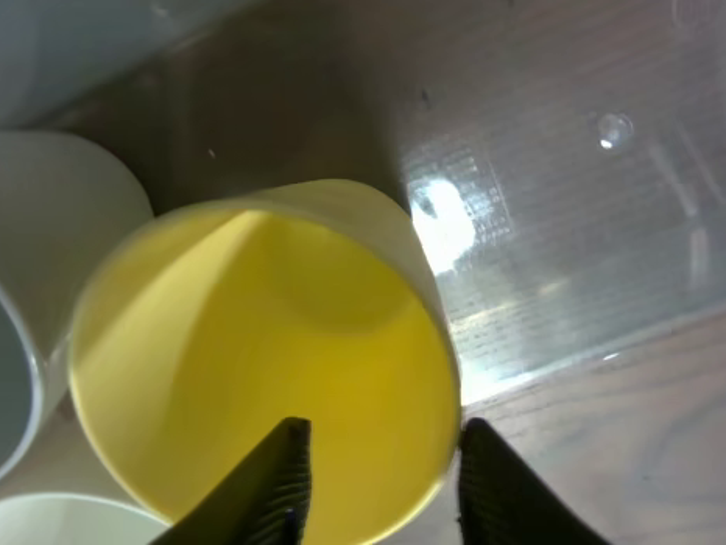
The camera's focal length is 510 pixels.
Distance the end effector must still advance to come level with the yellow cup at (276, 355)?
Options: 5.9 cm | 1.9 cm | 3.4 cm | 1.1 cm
5.9 cm
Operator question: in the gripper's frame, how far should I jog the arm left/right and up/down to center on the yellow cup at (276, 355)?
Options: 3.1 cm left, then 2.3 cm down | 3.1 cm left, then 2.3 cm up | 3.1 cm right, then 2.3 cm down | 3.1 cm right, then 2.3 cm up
3.1 cm left, then 2.3 cm down
